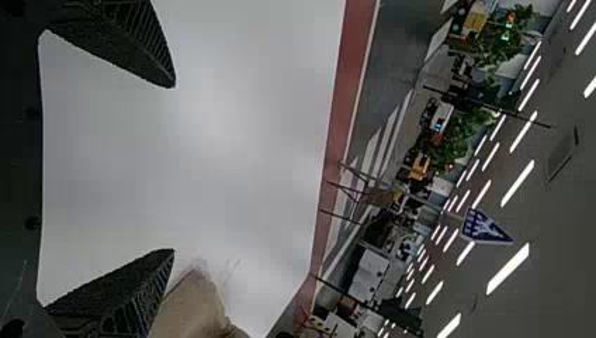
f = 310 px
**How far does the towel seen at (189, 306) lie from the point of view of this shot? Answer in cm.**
About 37.9 cm from the camera.

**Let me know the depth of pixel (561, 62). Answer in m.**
That's 6.461 m.

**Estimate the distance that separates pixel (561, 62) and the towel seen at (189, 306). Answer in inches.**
Somewhere around 343.9 in.

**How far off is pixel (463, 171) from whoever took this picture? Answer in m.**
It's 9.206 m away.

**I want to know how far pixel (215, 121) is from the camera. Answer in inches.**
Pixel (215, 121) sits about 12.8 in away.

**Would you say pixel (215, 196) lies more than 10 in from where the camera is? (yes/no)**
Yes

